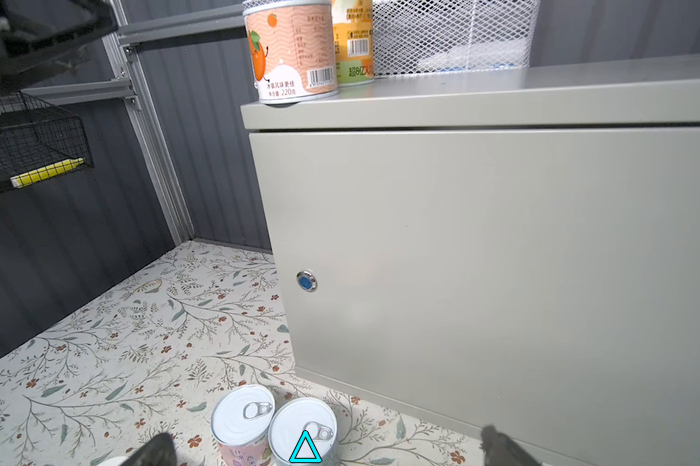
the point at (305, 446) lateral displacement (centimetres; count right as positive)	-2.5
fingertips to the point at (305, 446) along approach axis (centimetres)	15.4
